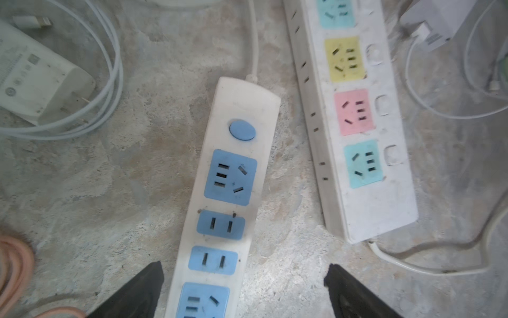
end effector aim correction toward the small white power strip seen at (233, 115) (millimeters; count left and up as positive) ... 7, 61
TCP advance needed to reach the white two-prong charger (millimeters) ... 67
Hand cam up/down from the gripper's centerline for the white two-prong charger ... up
the long strip seen at (354, 209) lateral offset relative to the gripper (millimeters; positive means left) ... -96
remaining fingertip advance to the small white power strip seen at (233, 115) (millimeters) ... 76
